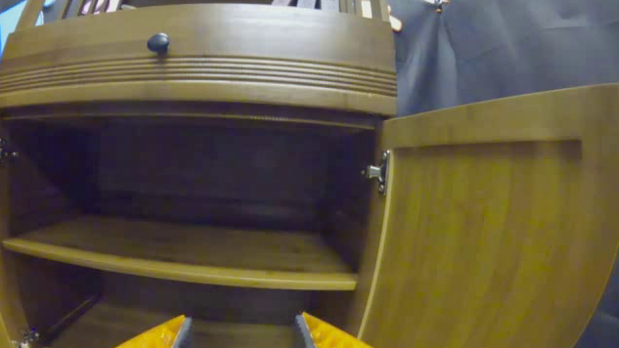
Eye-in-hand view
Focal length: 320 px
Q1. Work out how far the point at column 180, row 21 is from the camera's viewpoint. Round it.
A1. approximately 0.32 m

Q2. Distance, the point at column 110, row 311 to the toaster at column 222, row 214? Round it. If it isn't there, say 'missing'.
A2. missing

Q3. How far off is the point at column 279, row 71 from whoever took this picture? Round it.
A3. approximately 0.33 m

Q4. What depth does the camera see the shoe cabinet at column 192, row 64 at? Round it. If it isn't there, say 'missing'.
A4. approximately 0.32 m

